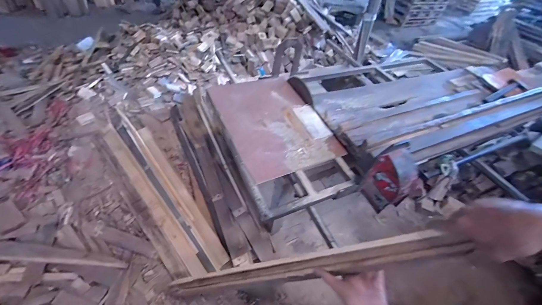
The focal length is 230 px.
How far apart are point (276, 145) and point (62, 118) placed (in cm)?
164.0

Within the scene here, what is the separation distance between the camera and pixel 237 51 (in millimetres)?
2266

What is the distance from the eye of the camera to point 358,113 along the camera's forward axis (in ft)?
3.462

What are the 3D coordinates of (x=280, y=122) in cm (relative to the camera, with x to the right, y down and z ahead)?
(4.1, -12.6, 98.3)

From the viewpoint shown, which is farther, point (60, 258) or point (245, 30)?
point (245, 30)

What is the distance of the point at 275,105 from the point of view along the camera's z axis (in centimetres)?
105.9

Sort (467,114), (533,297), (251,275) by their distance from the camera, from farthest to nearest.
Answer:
(533,297)
(467,114)
(251,275)

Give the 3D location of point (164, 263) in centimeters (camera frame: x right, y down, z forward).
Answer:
(-54.6, 56.9, 118.5)

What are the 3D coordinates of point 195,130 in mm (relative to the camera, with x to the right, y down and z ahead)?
(-498, -144, 1519)

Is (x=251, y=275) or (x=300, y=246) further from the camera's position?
(x=300, y=246)

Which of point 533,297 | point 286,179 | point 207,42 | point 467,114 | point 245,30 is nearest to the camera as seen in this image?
point 286,179

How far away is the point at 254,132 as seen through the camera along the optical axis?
0.924 metres

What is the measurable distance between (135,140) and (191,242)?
2.336 feet

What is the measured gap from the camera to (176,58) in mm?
2008

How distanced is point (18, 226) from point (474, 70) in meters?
2.719

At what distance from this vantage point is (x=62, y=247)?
1.164m

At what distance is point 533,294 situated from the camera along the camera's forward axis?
1.337 meters

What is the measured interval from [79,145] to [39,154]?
225mm

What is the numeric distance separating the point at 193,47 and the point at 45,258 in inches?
70.73

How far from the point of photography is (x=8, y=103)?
1778 mm

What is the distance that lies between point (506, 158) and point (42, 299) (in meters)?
2.541

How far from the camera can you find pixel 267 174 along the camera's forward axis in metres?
0.804

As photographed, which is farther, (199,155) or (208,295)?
(199,155)
